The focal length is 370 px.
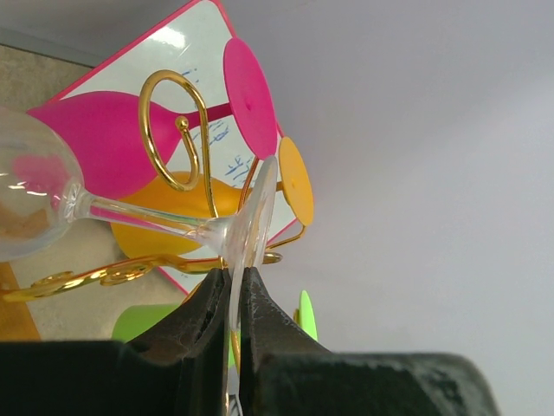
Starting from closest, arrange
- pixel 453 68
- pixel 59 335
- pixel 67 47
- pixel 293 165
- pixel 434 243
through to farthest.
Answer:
pixel 293 165 → pixel 59 335 → pixel 67 47 → pixel 453 68 → pixel 434 243

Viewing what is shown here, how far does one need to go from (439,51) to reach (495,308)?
0.462 metres

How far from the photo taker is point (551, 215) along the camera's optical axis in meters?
0.637

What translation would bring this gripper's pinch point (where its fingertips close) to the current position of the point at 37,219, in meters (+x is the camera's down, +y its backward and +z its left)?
(-0.022, 0.007, 0.078)

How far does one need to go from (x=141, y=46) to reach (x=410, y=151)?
1.520 feet

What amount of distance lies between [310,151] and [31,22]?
1.539ft

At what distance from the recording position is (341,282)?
0.745 metres

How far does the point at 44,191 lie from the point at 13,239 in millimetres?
22

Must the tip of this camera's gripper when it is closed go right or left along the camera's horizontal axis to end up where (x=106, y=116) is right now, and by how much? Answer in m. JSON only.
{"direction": "left", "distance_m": 0.096}

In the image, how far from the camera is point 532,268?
2.176 feet

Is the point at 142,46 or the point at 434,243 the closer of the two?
the point at 142,46

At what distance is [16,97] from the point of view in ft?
1.469

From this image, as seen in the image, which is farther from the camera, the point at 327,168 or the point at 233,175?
the point at 327,168

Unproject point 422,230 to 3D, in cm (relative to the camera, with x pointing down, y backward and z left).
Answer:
(4.0, -68.9, -26.3)

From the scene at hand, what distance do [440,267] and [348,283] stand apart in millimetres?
170

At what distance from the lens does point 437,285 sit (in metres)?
0.707

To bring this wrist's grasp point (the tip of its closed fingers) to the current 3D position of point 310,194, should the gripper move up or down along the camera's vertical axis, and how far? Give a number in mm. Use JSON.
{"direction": "up", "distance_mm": 38}

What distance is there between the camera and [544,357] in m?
0.694

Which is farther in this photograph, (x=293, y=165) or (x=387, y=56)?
(x=387, y=56)

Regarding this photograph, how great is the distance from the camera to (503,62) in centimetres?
59.8

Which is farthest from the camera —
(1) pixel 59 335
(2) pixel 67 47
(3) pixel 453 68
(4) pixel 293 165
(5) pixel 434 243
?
(5) pixel 434 243

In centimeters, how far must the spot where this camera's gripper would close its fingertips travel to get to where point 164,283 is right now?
56.6

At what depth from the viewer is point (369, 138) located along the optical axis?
67.3cm

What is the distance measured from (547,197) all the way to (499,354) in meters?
0.304

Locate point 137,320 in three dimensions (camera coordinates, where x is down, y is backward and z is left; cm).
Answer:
(9.9, -31.9, 12.3)

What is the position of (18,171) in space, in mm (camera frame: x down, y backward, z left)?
(-14, -138, 101)

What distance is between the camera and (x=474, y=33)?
23.49 inches
